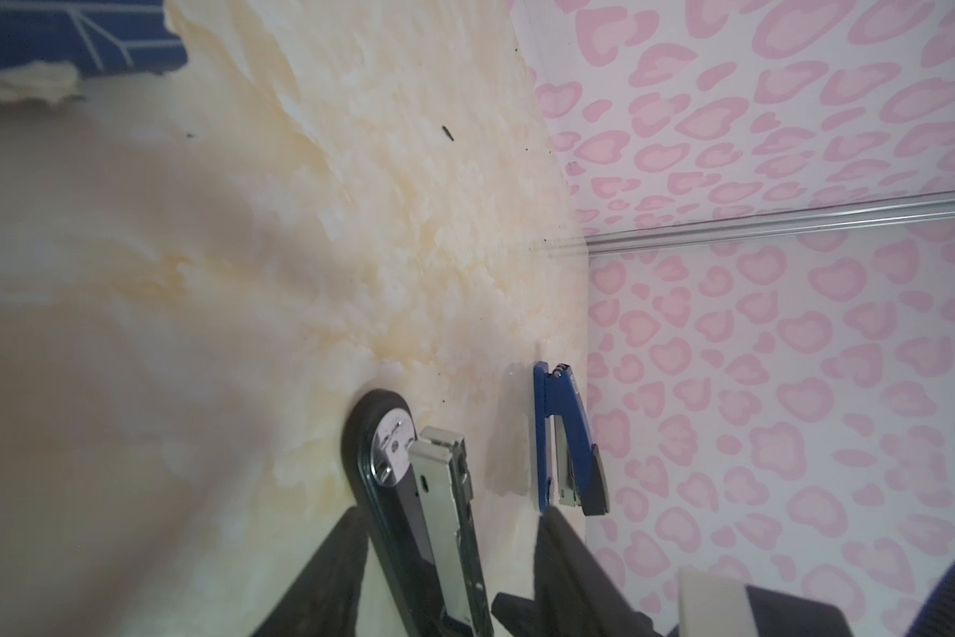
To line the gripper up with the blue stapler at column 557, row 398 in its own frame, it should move 0.114 meters right and 0.143 meters down.
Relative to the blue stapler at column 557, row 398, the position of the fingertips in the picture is lower.
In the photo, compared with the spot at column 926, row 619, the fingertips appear higher.
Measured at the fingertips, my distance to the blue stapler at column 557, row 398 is 0.296 meters.
